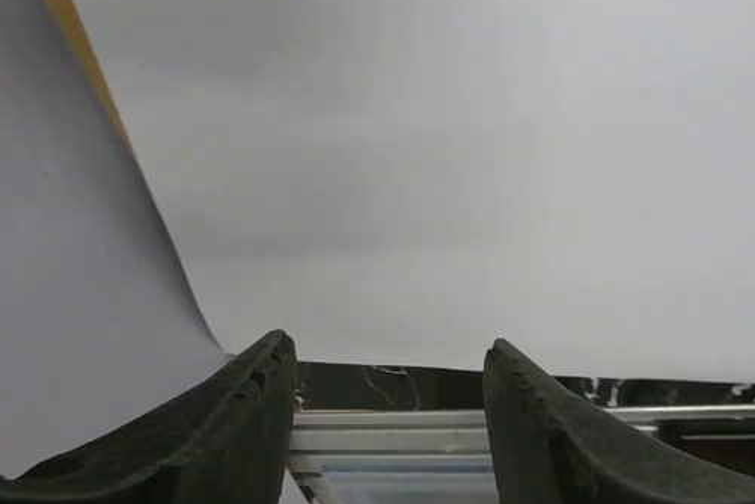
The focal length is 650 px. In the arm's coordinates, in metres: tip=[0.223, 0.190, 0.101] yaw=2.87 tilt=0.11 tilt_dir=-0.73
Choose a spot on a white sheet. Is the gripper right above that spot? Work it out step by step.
White sheet: at (633, 132)
Going straight down, the gripper lands at: (416, 128)
Offset right in the picture ≈ 0.065 m
Offset up in the picture ≈ 0.004 m
Picture right, in the arm's axes = (cos(yaw), sin(yaw)) = (cos(2.87), sin(2.87)) = (-0.963, 0.268)
Picture up, in the arm's axes = (-sin(yaw), cos(yaw)) = (-0.268, -0.963)
Move = offset right × picture right + offset up × picture up = 0.065 × (-0.963, 0.268) + 0.004 × (-0.268, -0.963) = (-0.064, 0.014) m
Target = tip + move = (0.223, 0.190) + (-0.064, 0.014) = (0.159, 0.204) m
Length of the move = √((-0.064)² + 0.014²) = 0.066 m
Lined up (within 0.02 m)? 0.066 ≥ 0.02, so no
